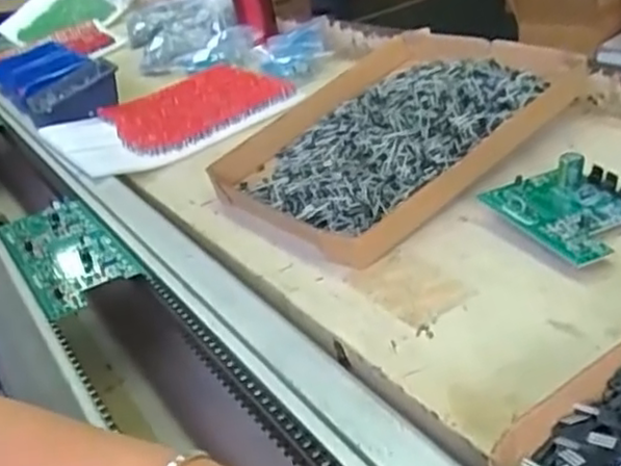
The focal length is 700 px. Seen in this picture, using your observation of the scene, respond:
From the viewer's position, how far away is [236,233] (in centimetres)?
69.1

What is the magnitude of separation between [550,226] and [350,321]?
6.63 inches

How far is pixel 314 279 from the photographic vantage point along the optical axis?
594 millimetres

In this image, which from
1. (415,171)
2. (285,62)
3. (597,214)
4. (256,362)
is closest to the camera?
(256,362)

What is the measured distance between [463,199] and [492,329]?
173mm

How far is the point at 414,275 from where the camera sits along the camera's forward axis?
1.879 ft

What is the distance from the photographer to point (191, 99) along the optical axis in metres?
0.998

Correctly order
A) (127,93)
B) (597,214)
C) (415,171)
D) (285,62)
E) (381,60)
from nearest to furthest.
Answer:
(597,214) < (415,171) < (381,60) < (285,62) < (127,93)

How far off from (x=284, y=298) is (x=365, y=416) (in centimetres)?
16.0

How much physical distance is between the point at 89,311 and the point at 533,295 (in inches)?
17.28

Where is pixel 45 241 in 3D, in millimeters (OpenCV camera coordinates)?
(-279, 10, 708)

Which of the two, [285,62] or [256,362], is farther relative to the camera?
[285,62]

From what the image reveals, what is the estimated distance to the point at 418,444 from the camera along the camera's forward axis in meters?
0.409

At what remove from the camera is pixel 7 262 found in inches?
25.66

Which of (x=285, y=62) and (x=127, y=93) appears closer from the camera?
(x=285, y=62)

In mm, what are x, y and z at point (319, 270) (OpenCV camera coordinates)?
(6, 31, 598)

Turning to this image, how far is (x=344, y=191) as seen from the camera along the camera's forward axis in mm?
645

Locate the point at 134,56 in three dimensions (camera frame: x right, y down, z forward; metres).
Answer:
(-0.357, -0.359, 1.377)

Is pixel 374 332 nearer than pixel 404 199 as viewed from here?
Yes

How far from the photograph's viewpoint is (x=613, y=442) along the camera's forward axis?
385mm

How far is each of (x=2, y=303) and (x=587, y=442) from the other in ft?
1.509

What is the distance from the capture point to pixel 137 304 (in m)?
0.710

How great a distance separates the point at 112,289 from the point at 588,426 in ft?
1.530
